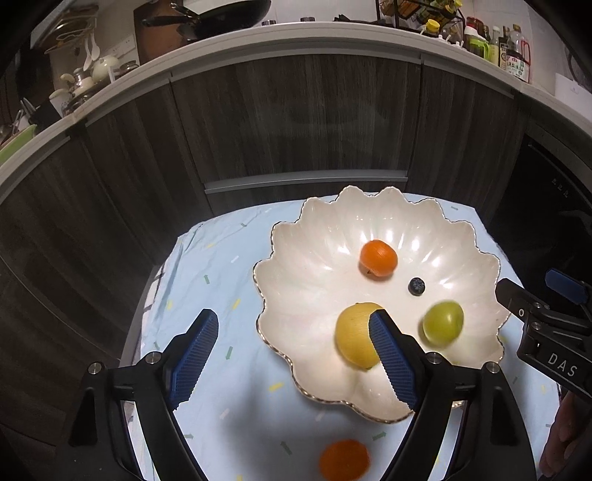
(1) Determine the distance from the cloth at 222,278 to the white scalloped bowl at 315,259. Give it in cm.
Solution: 12.4 cm
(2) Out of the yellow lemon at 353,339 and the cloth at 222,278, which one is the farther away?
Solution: the cloth
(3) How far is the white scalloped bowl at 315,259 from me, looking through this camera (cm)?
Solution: 28.0 cm
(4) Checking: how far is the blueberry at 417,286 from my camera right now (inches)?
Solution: 9.4 in
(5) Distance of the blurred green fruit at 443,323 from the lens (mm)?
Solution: 175 mm
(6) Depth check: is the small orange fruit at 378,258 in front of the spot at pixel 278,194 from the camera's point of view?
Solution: yes
